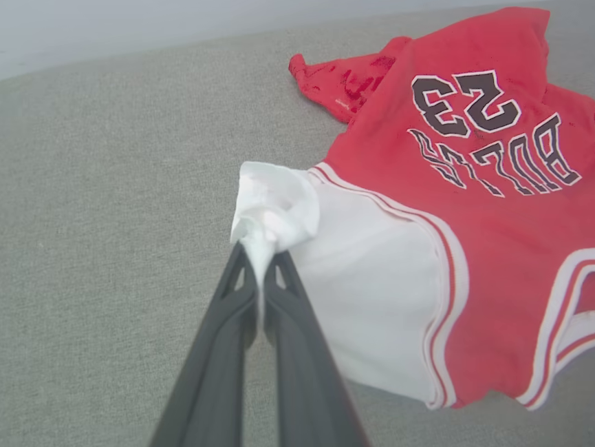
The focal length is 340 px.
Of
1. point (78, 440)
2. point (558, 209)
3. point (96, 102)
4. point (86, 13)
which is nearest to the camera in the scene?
point (78, 440)

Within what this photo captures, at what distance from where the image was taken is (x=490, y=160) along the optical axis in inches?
11.99

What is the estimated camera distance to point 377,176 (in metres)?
0.280

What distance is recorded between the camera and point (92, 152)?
305 millimetres

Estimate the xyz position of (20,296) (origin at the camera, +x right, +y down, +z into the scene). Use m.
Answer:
(-0.210, 0.056, 0.237)

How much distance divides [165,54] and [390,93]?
0.894 feet

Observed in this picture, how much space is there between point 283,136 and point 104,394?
0.249 m

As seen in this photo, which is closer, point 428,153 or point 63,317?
point 63,317

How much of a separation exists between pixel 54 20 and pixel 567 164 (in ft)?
2.328

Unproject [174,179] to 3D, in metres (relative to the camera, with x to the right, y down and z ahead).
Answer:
(-0.108, -0.039, 0.289)

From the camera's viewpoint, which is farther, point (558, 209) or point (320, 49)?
point (320, 49)

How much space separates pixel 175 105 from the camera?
338mm

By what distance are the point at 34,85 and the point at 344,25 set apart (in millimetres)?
386

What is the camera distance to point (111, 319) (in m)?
0.231

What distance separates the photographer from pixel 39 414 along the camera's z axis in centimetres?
20.4

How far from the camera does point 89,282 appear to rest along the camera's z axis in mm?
243

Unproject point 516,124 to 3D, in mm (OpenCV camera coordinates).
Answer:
(203, -92, 323)

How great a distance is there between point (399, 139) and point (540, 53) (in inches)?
7.34

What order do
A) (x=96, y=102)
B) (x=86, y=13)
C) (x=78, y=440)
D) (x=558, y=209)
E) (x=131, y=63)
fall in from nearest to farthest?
(x=78, y=440), (x=558, y=209), (x=96, y=102), (x=131, y=63), (x=86, y=13)

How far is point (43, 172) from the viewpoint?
293 mm

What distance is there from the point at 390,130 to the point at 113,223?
0.839ft

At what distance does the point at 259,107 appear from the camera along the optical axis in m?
0.336

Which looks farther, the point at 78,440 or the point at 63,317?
the point at 63,317
